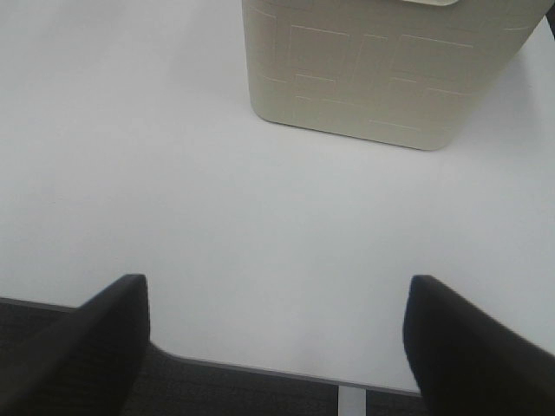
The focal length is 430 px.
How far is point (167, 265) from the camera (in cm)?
38.0
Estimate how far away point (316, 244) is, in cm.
40.3
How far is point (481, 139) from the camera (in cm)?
50.1
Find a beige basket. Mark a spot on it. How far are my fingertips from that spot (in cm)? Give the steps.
Where the fingertips would meet: pixel (278, 305), depth ~ 12.0 cm
Beige basket: pixel (390, 71), depth ~ 38.6 cm
Ahead = object depth - fingertip depth = 38.6 - 12.0 = 26.6 cm
Right of the fingertips ~ 10.0 cm
Down from the fingertips ~ -13.9 cm
Total distance = sqrt(ahead**2 + right**2 + down**2) = sqrt(26.6**2 + 10.0**2 + (-13.9)**2) = 31.6 cm
